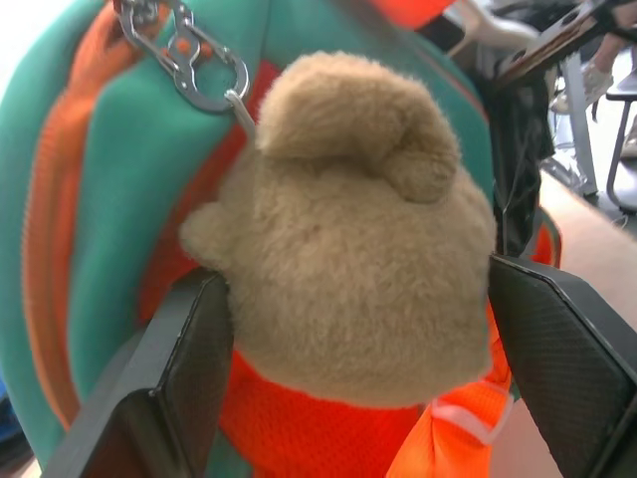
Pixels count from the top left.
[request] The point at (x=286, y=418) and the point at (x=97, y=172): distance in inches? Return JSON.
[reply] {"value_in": 3.2}
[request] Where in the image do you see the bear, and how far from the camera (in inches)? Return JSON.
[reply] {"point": [359, 269], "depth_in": 3.1}
